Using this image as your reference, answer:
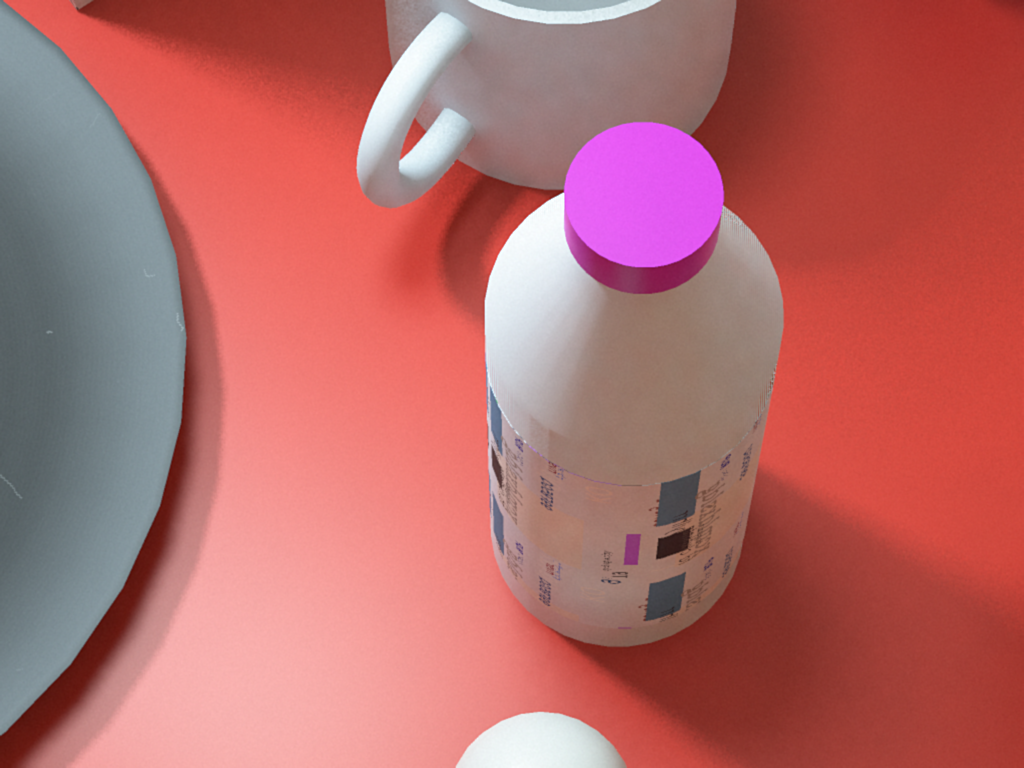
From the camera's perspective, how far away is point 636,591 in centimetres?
75.7

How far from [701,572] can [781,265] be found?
4.09 inches

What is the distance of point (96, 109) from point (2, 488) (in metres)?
0.098

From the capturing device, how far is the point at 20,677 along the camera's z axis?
30.55 inches

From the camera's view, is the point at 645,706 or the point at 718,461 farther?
the point at 645,706

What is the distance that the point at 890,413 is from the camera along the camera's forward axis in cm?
81.9

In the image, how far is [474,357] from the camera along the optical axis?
2.704ft

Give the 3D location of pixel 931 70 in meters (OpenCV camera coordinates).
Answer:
(0.107, -0.080, 0.852)

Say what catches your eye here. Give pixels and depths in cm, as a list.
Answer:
- mug (533, 84): 78.6 cm

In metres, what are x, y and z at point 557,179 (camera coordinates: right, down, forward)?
(0.011, -0.051, 0.835)

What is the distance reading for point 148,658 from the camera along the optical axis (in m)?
0.797

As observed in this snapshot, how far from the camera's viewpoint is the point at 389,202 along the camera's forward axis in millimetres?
796

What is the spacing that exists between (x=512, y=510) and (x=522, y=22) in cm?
11.1

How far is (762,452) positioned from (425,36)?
0.442ft

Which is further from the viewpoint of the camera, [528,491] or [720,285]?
[528,491]

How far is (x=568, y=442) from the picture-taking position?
0.675 metres

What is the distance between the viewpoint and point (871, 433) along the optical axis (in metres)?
0.817
